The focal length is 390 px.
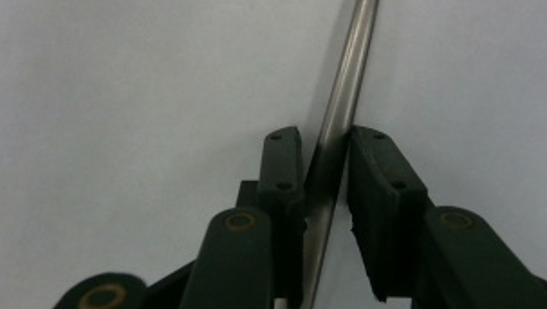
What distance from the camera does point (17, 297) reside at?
0.119 meters

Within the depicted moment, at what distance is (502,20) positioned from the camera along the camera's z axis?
103mm

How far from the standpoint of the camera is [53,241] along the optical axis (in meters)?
0.116

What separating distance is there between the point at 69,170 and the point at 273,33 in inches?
2.69

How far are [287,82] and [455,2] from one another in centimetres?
5.1

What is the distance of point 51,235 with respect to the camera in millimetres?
115

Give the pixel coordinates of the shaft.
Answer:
[343, 96]

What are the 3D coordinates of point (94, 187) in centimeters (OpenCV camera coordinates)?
(-5.0, 0.9, 11.3)

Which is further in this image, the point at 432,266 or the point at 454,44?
the point at 454,44

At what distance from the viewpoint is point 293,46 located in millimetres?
105

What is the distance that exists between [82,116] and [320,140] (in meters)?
0.066

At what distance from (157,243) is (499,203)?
99mm

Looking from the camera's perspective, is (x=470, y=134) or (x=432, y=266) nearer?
(x=432, y=266)

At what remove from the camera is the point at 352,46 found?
0.104 metres

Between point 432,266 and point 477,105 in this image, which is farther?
point 477,105

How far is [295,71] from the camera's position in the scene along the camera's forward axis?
0.106m

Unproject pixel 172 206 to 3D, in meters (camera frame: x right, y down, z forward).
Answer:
(-0.028, 0.015, 0.113)

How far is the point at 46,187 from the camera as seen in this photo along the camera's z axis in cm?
11.3
